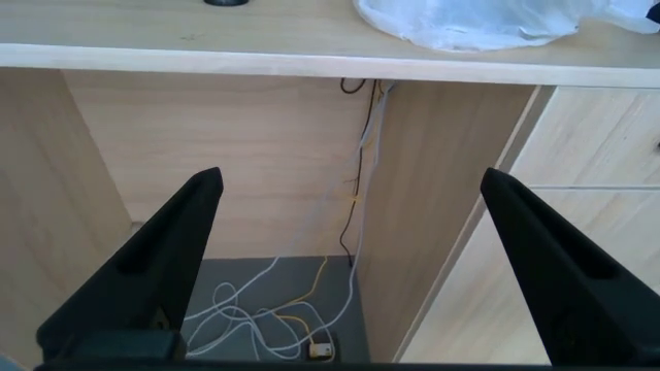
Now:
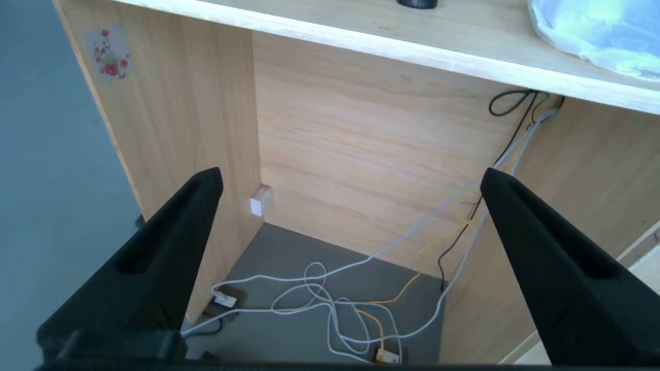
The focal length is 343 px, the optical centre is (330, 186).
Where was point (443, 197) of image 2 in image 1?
[326, 181]
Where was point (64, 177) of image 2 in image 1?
out of view
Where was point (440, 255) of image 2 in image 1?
[340, 234]
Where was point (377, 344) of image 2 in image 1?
[307, 342]
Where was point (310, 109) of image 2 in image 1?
[161, 128]
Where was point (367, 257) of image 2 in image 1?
[273, 259]
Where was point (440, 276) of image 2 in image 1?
[346, 253]
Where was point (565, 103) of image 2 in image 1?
hidden
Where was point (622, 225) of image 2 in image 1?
[470, 174]
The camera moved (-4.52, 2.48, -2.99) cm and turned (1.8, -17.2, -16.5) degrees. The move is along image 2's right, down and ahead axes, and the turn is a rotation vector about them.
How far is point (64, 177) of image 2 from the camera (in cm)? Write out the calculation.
Match in image 1: out of view, so can't triangulate
Estimated depth ≈ 149.6 cm
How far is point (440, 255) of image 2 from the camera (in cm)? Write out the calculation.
Match in image 1: (340, 234)
Lens distortion: small
Without the rotation = (340, 234) rotated by (-1.8, 17.2, 16.5) degrees = (429, 264)
Shift in x = 429 − 440 = -11 px
Pixels from centre = 429 − 330 = 99 px
Depth = (focal length × move right − pixels from centre × move ahead) ÷ shift = (343 × (-4.52) − 99 × (-2.99)) ÷ (-11) = (-1550.36 − (-296.01)) ÷ (-11) = -1254.35 ÷ (-11) = 114.0 cm
